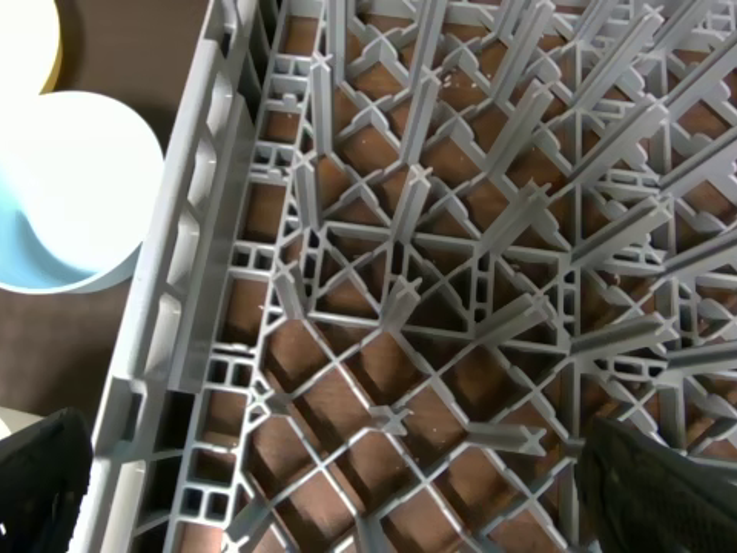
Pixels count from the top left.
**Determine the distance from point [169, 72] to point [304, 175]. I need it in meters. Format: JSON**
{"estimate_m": 0.174}

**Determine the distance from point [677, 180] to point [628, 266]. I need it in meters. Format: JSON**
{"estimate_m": 0.061}

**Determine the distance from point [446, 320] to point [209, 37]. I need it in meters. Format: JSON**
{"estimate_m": 0.194}

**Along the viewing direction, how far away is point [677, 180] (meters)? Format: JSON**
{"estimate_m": 0.309}

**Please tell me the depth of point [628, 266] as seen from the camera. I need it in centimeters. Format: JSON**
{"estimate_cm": 30.3}

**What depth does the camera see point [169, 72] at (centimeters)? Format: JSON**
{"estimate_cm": 32.9}

